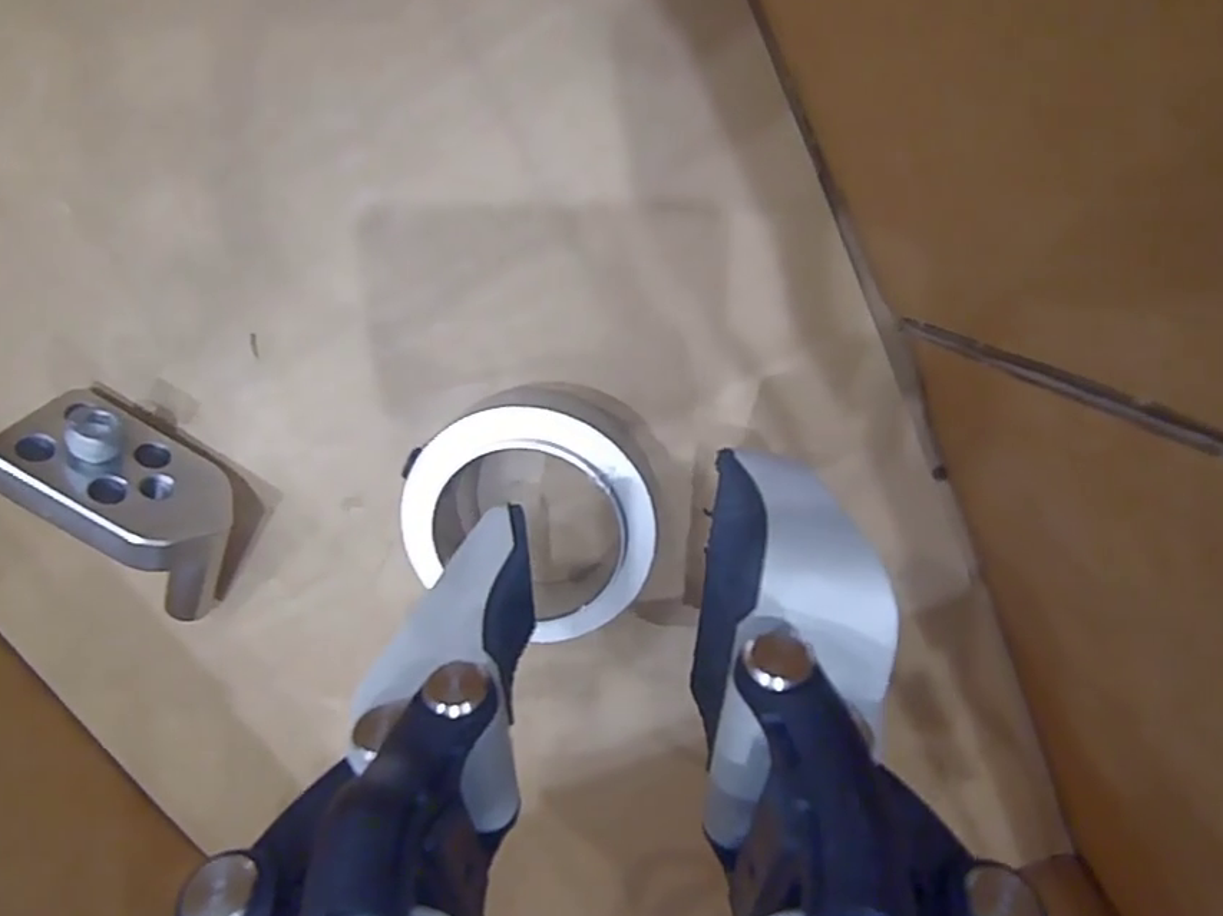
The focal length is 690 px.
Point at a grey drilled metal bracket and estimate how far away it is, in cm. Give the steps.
Location: (85, 465)
Edge pixels: (86, 541), (163, 432)
Apparent size = √((163 - 86)² + (541 - 432)²) = 133 px
Physical size ≈ 2.6 cm
Depth = focal length × physical size / apparent size = 690 × 2.6 / 133 = 13.5 cm
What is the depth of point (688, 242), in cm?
12.1
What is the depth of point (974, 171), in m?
0.068
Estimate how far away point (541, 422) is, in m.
0.123
